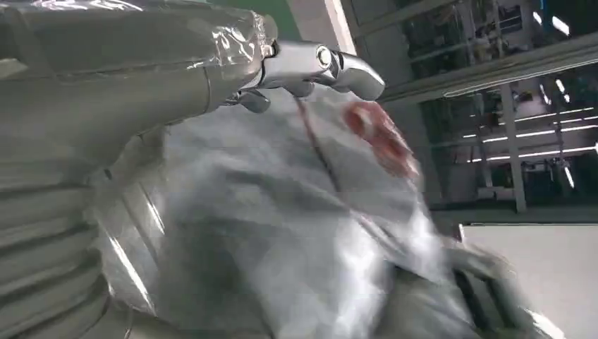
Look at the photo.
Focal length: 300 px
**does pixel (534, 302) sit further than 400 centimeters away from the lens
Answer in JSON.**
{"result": false}

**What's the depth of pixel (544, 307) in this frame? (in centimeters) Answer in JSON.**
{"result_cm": 211.8}

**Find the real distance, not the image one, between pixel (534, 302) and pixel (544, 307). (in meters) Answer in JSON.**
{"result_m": 0.060}

